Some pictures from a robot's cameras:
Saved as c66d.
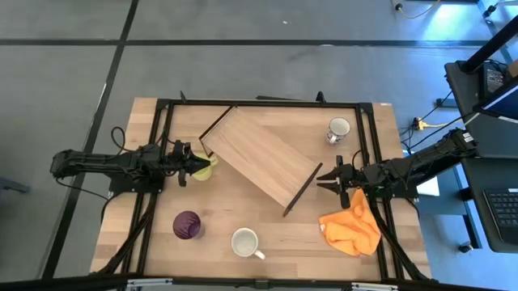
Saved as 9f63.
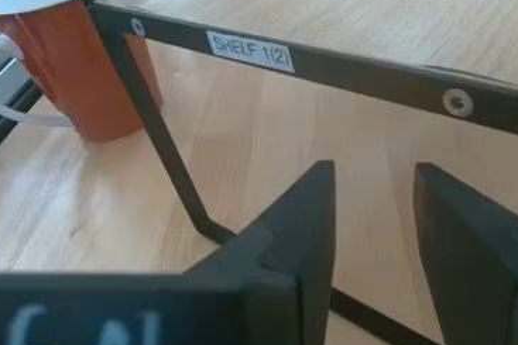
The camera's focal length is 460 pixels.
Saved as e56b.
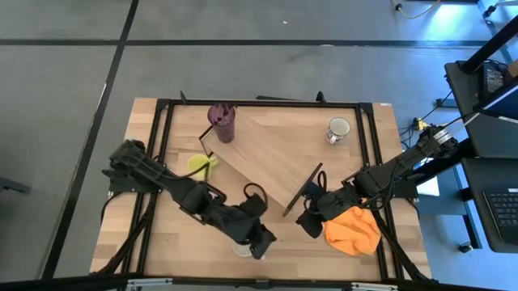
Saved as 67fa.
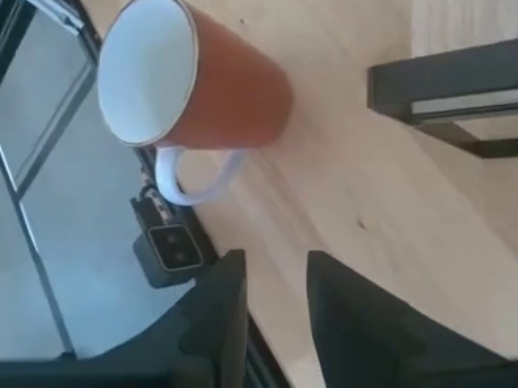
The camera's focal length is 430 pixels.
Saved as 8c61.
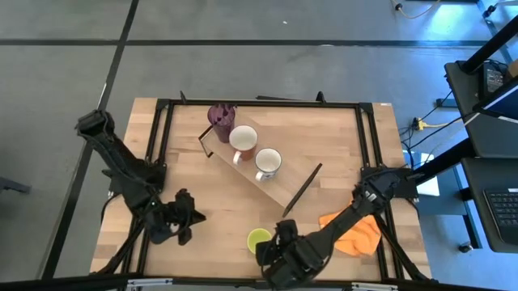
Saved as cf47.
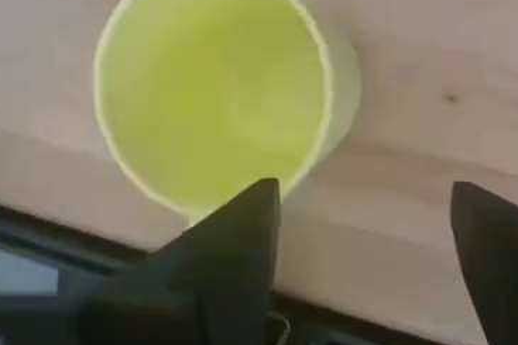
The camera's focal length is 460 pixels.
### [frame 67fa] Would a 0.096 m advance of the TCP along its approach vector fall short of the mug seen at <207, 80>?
yep

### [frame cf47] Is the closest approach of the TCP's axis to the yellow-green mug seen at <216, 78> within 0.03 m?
nope

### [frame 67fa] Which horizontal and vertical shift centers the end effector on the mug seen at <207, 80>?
0.033 m to the left; 0.033 m up

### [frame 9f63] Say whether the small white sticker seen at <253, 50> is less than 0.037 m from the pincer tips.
nope

